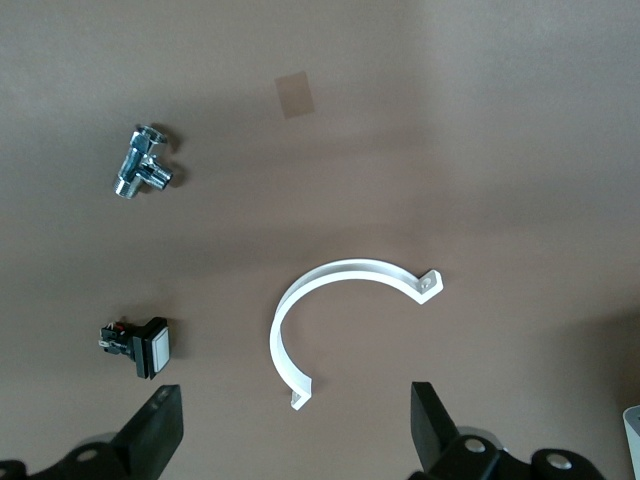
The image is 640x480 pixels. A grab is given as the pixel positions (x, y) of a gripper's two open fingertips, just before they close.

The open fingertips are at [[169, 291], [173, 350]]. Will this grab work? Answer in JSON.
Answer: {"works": false, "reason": "finger_hits_object"}

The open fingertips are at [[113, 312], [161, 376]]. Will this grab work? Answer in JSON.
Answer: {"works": true}

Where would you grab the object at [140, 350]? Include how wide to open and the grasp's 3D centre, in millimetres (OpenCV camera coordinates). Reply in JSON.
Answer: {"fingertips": [[92, 329], [180, 356]], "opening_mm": 88, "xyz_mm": [-183, 98, 379]}

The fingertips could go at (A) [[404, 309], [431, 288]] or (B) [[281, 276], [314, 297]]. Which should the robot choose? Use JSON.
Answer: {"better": "B", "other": "too_narrow"}

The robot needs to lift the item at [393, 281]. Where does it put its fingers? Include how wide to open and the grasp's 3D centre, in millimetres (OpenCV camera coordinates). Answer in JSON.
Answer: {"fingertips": [[281, 280], [306, 299]], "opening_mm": 29, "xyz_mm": [-26, 42, 353]}

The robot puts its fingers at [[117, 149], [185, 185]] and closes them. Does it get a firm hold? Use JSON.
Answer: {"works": true}

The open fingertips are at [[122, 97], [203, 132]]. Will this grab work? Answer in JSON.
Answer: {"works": false, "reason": "misses"}

